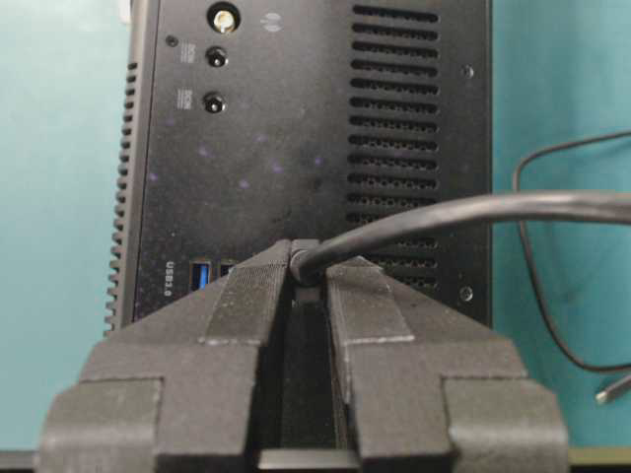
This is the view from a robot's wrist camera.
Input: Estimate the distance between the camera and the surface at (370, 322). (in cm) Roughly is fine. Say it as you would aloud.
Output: ten centimetres
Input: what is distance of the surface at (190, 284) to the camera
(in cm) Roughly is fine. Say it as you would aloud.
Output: nineteen centimetres
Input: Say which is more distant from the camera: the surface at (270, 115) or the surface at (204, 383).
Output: the surface at (270, 115)
